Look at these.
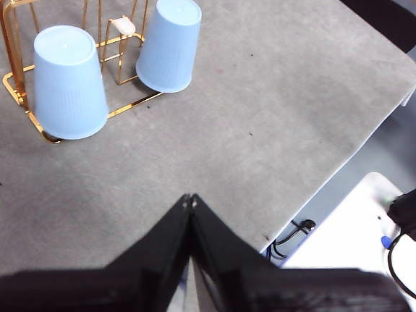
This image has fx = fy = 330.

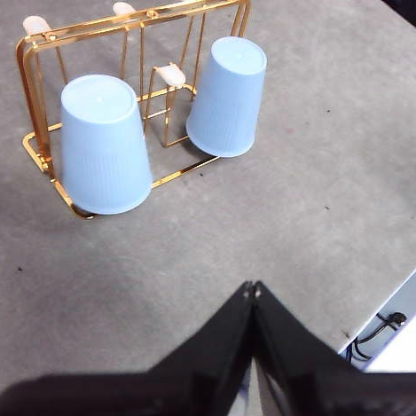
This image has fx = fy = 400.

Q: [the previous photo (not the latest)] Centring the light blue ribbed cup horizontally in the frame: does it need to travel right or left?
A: Right
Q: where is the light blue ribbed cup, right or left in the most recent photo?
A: Left
